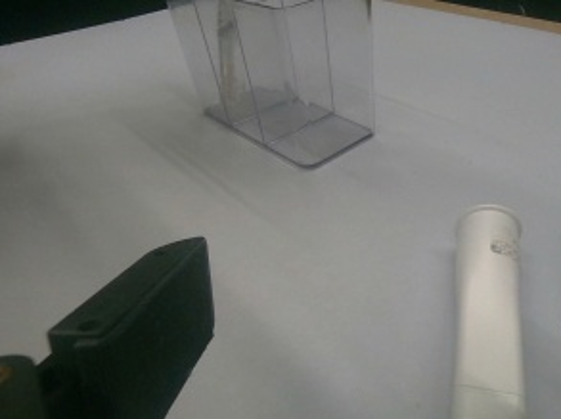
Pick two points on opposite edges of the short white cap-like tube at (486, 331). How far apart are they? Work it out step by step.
Actual size ≈ 1.9 cm
Opposite edges: (456, 331), (519, 331)
Apparent size = 519 - 456 = 63 px
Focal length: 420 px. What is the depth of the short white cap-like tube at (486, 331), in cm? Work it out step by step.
Distance = focal length * actual size / apparent size = 420 * 1.9 / 63 = 12.7 cm
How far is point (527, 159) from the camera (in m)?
0.235
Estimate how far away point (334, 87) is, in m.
0.225
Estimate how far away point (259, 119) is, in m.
0.245
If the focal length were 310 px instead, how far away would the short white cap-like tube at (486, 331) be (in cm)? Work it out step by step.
Distance = focal length * actual size / apparent size = 310 * 1.9 / 63 = 9.3 cm
